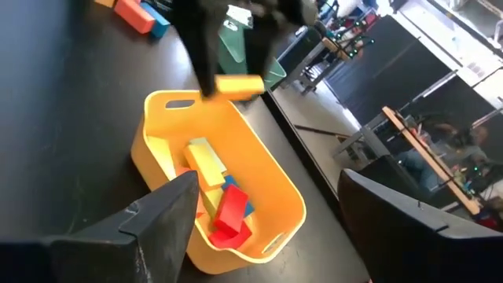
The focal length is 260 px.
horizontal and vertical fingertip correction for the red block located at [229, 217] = Left 36 millimeters, then down 129 millimeters.
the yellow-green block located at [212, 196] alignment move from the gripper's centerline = Left 59 millimeters, then down 119 millimeters.
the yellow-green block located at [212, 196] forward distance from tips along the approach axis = 178 millimeters.
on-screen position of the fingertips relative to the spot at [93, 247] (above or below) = Above.
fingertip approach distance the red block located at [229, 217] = 151 millimeters.
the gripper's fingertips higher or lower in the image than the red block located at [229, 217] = Higher.
